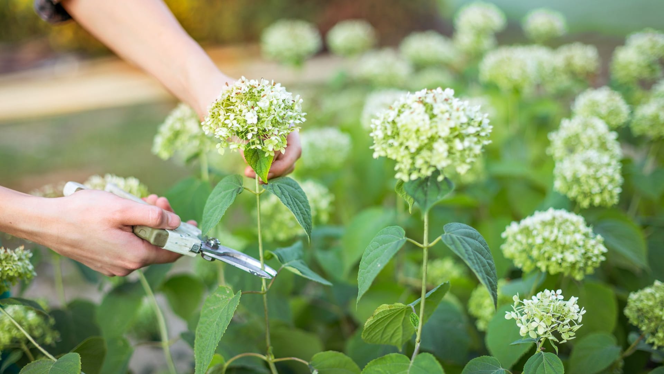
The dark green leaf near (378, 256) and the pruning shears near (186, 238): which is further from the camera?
The pruning shears, I'd say.
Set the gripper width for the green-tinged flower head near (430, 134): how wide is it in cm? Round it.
10 centimeters
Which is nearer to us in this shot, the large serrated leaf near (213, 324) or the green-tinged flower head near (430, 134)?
The green-tinged flower head sits closer.
